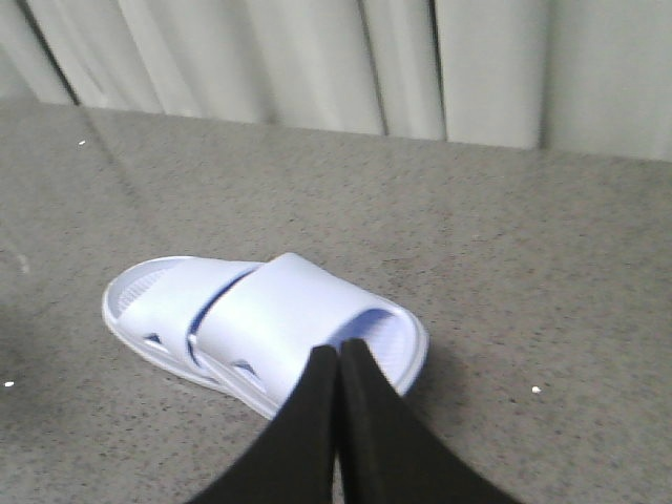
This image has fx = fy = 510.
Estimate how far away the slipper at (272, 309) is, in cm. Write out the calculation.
True size ≈ 9.7 cm
Edge pixels: (232, 395), (298, 255)
Size in pixels = sqrt((298 - 232)^2 + (395 - 255)^2) = 155 px
Distance from the camera = focal length * true size / size in pixels = 510 * 9.7 / 155 = 31.9 cm
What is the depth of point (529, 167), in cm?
49.3
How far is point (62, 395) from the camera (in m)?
0.410
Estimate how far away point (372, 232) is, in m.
0.475
